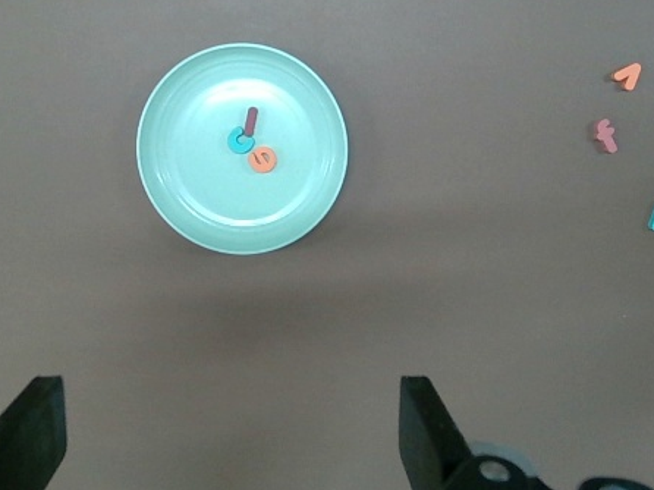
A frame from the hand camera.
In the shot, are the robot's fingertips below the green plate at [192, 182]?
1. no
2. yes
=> 2. yes
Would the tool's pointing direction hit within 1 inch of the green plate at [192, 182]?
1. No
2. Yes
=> 1. No
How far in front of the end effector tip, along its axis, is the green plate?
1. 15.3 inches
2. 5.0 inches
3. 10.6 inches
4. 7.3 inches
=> 1. 15.3 inches
